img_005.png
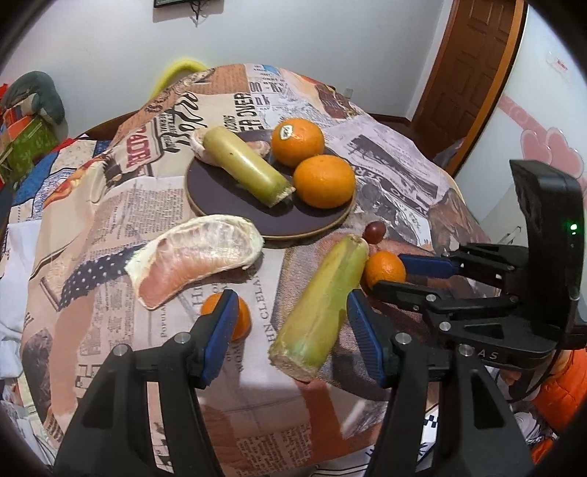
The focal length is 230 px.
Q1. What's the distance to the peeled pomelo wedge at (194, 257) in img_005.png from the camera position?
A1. 157 millimeters.

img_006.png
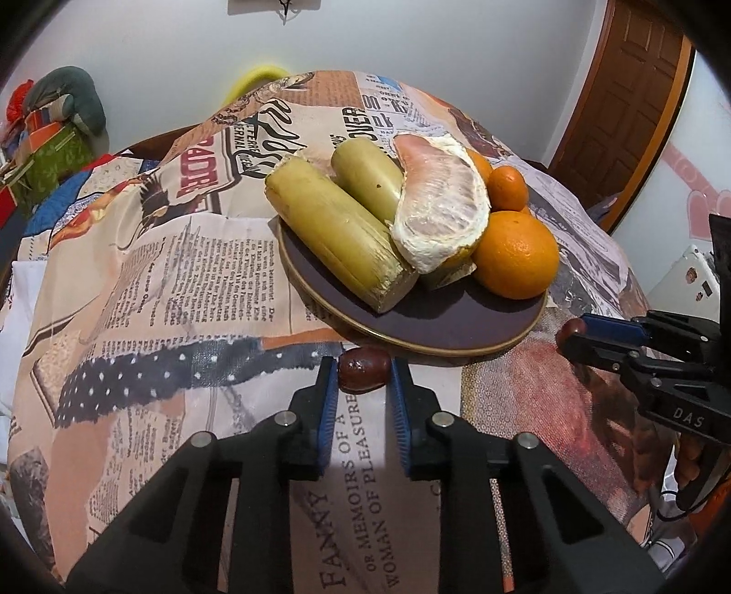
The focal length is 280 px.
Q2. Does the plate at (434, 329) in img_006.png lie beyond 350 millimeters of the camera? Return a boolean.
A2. False

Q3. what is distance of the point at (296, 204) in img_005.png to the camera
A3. 239 millimeters.

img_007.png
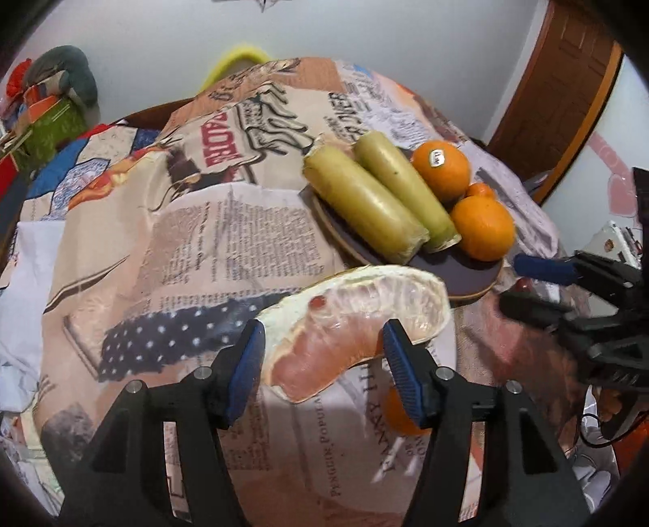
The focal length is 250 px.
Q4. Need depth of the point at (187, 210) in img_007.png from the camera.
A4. 172 millimeters.

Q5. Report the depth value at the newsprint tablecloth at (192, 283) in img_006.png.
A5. 138 millimeters.

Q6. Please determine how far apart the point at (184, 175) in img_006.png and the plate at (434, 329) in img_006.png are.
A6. 257 millimeters.

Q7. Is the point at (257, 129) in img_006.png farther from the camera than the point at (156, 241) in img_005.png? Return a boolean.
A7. True

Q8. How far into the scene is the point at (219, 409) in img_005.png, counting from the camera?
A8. 108 millimeters.

